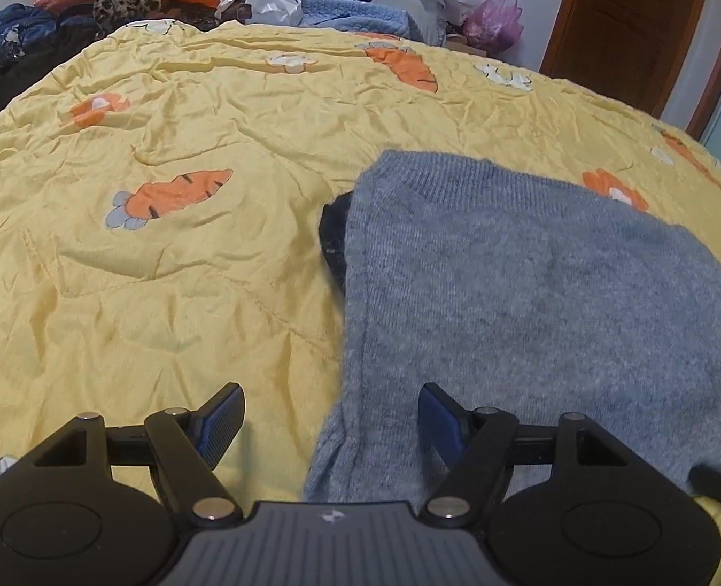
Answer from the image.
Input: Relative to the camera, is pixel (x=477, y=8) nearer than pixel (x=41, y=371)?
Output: no
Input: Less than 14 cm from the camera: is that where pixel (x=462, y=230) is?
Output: no
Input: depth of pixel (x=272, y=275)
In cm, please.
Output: 22.2 cm
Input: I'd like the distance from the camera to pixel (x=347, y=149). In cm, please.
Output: 31.2 cm
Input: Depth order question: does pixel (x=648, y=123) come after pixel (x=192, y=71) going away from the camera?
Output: yes
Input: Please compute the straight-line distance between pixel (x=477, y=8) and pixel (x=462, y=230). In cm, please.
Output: 197.9 cm
